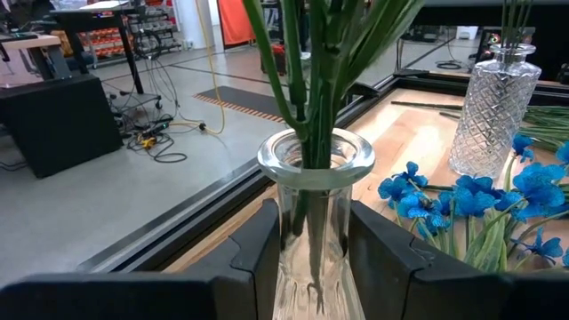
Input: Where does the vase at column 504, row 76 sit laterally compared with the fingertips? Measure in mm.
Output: Right: 188 millimetres.
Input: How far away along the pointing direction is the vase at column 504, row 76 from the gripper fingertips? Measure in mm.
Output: 175 millimetres.
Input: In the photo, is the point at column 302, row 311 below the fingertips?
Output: Yes.
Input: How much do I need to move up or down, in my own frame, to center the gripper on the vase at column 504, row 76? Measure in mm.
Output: Up: 40 millimetres.
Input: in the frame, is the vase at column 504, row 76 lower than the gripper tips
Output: No.
